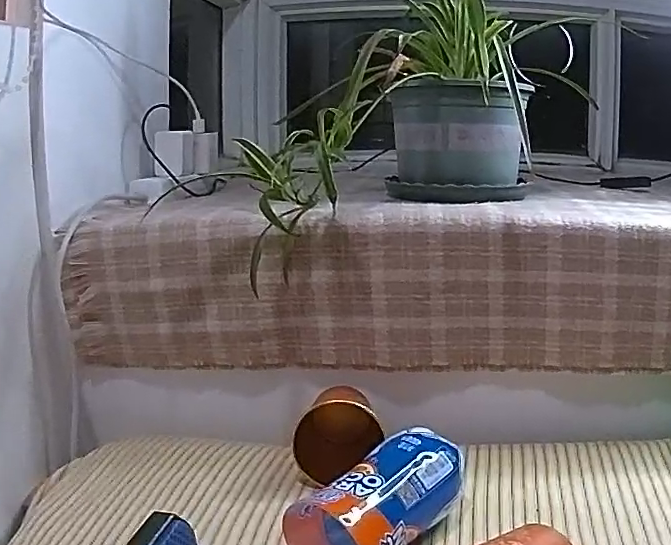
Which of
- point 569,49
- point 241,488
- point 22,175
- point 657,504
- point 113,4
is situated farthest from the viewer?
point 569,49

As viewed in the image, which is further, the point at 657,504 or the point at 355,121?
the point at 355,121

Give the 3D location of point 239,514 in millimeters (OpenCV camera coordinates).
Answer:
(-74, 171, 418)

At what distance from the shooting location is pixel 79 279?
0.534 m

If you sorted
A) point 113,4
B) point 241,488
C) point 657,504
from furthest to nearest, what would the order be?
point 113,4 → point 241,488 → point 657,504

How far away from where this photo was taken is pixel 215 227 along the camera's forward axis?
20.08 inches

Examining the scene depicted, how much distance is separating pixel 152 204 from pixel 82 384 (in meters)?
0.191

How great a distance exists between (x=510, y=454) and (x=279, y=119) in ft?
3.008

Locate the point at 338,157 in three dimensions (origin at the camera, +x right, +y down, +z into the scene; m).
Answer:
(0.001, -0.088, 0.466)

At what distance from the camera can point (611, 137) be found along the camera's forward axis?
112.3 cm

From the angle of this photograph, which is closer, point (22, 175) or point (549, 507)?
point (549, 507)

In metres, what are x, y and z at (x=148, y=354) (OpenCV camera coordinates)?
(-0.172, 0.070, 0.541)

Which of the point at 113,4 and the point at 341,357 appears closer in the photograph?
the point at 341,357

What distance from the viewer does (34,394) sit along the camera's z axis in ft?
1.689

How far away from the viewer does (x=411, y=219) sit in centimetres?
48.5

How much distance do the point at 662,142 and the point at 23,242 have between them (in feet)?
3.783

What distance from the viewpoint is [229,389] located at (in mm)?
541

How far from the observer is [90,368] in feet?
1.824

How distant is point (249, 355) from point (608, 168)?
902 millimetres

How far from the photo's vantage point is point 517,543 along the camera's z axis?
27.9cm

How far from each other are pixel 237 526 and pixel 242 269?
0.681 feet

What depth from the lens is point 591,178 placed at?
1078 millimetres

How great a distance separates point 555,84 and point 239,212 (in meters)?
0.876
